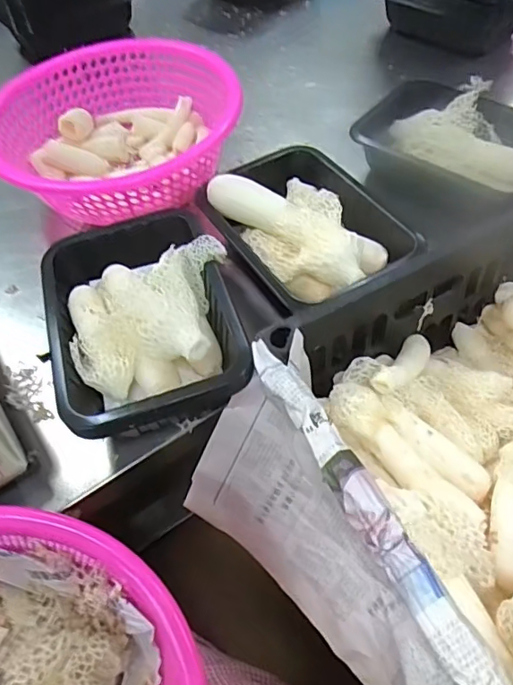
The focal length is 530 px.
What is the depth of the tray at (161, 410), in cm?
47.6
